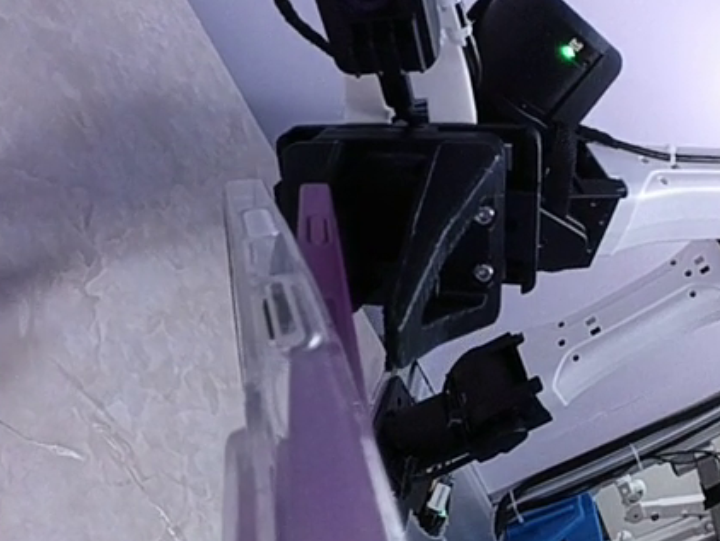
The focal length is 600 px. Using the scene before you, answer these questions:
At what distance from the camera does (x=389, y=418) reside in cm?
54.0

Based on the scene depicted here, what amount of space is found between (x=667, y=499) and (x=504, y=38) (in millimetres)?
1255

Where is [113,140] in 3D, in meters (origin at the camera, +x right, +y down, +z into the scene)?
(-0.159, -0.084, 0.362)

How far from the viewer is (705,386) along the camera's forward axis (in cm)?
69.9

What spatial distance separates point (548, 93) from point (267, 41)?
0.515 meters

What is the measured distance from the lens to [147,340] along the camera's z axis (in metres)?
0.309

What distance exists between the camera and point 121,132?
14.88 inches

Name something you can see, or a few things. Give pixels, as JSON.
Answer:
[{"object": "purple phone", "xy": [328, 306]}]

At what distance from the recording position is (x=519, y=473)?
77.5 centimetres

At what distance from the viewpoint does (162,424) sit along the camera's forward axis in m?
0.288

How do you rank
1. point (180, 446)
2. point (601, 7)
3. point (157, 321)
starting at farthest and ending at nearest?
point (601, 7) → point (157, 321) → point (180, 446)

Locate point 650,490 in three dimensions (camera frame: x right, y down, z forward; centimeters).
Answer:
(64.8, 48.2, 117.0)

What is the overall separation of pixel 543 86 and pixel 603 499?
3.884 ft

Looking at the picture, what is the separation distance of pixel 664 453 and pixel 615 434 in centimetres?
7.5

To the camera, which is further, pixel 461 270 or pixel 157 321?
pixel 157 321

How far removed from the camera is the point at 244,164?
21.51 inches

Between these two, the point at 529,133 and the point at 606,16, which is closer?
the point at 529,133

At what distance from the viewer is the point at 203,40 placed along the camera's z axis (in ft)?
1.996
